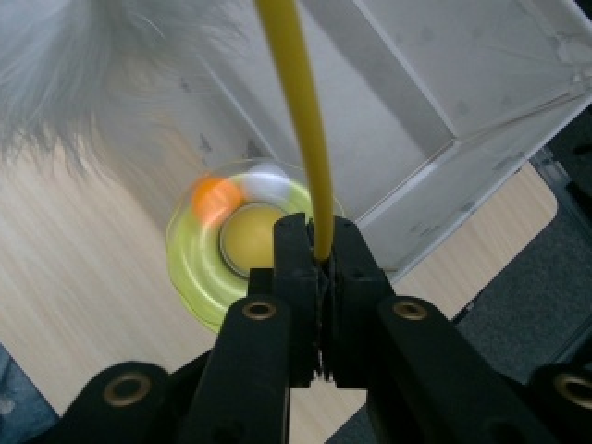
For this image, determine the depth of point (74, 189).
~40.2 centimetres.
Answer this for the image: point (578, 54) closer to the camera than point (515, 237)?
Yep.
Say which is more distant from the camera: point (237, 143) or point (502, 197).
Point (502, 197).
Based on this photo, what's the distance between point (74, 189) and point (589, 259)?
~147.1 centimetres.
